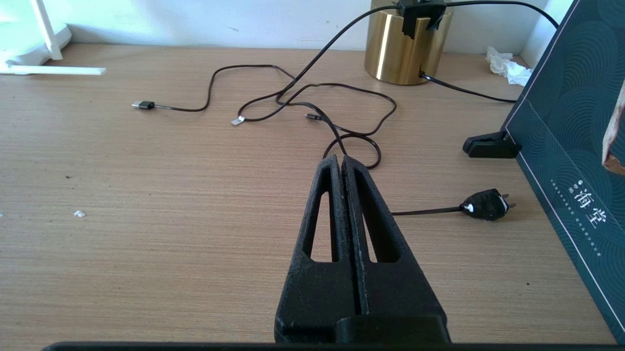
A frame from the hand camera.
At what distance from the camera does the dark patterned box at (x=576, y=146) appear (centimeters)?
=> 31.6
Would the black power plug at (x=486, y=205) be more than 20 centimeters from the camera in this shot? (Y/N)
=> Y
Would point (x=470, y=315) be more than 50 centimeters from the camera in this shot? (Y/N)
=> N
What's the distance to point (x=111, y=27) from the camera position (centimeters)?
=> 57.2
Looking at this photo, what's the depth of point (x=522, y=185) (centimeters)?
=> 38.4
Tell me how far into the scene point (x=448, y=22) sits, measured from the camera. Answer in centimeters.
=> 46.4
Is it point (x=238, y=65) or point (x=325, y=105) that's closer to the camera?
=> point (x=325, y=105)
